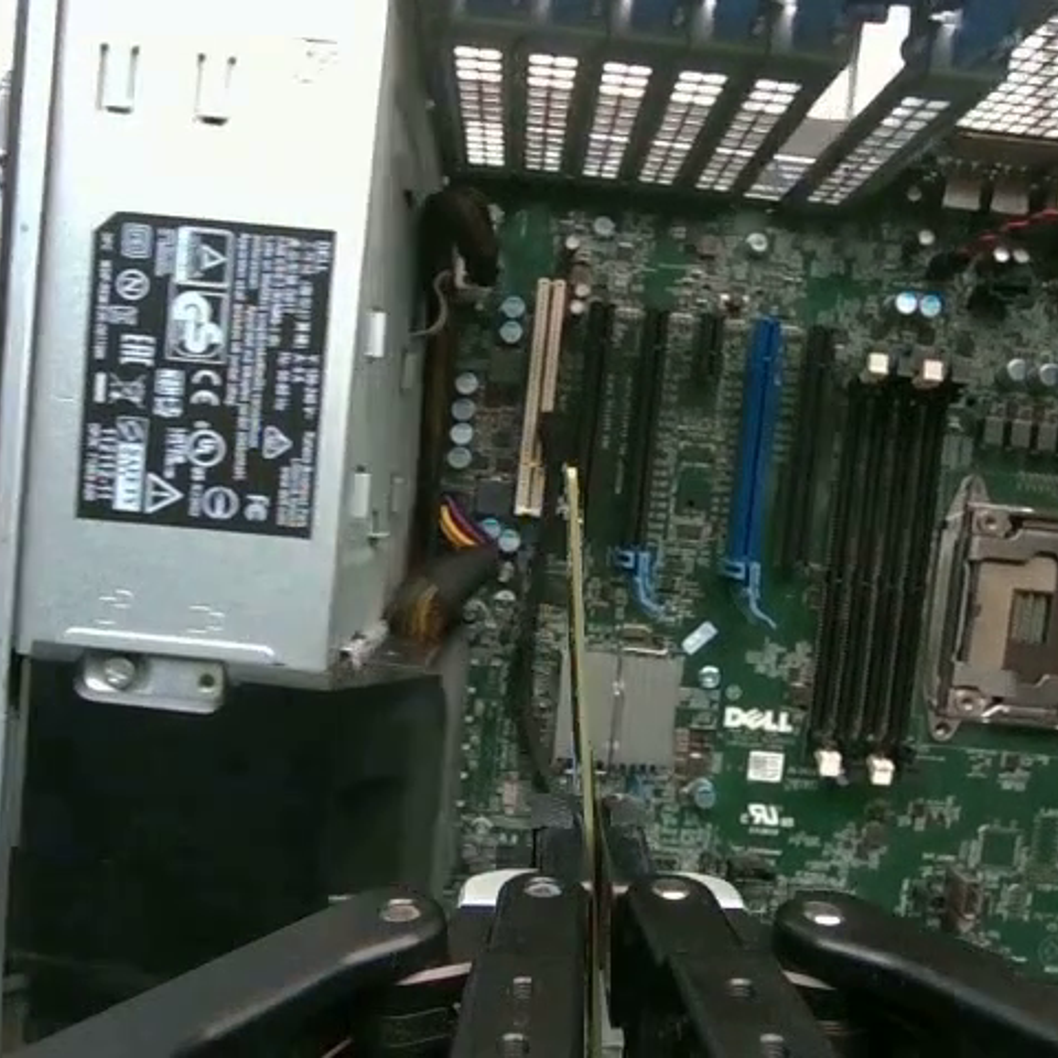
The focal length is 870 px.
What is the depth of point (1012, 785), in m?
0.34
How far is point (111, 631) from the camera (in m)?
0.18
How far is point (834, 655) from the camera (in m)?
0.33
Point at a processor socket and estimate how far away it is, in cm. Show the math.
Pixel: (1028, 583)
Edges: (1020, 726), (1038, 510)
Apparent span = √((1038 − 1020)² + (726 − 510)²) = 217 px
Real span ≈ 8.3 cm
Depth = focal length × real span / apparent span = 870 × 8.3 / 217 = 33.3 cm
